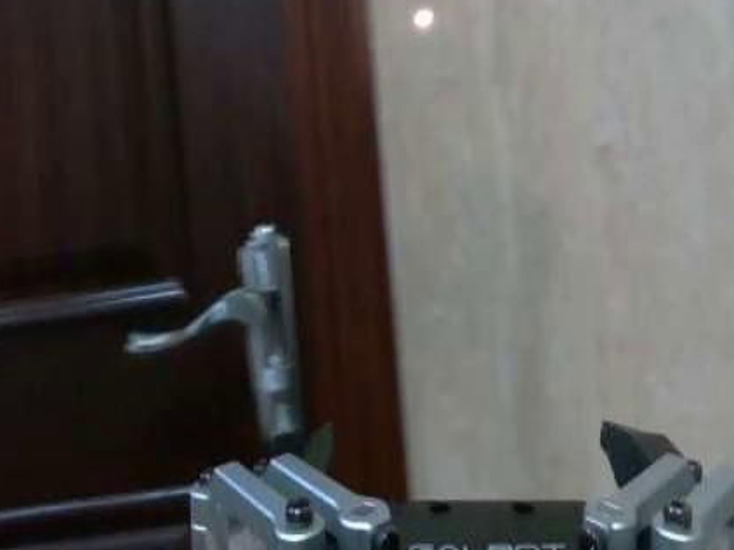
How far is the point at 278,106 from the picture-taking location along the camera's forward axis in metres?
0.507

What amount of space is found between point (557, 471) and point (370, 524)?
30.2cm

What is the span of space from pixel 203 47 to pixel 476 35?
0.256 m

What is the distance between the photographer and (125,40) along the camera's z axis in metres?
0.527

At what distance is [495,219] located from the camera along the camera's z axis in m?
0.390

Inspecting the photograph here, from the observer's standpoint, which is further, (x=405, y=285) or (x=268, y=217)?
(x=268, y=217)

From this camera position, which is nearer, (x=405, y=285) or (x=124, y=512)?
(x=405, y=285)

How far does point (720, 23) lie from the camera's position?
360 millimetres

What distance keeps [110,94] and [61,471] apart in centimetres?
26.2

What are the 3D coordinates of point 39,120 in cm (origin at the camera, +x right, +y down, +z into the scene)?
(-29.2, -10.5, 54.3)

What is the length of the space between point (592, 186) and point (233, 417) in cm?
34.6

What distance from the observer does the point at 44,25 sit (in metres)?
0.537

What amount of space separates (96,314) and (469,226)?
0.352 meters

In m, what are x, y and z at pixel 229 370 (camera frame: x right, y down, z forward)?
(-0.121, 0.064, 0.528)

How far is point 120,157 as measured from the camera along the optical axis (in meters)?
0.534

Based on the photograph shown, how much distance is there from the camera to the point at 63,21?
21.05 inches

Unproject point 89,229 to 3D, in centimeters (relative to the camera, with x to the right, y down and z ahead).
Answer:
(-24.8, -3.1, 54.2)

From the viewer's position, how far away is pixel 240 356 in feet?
1.724

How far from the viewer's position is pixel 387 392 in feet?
1.245

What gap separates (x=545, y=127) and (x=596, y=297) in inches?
3.81

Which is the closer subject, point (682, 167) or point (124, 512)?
point (682, 167)
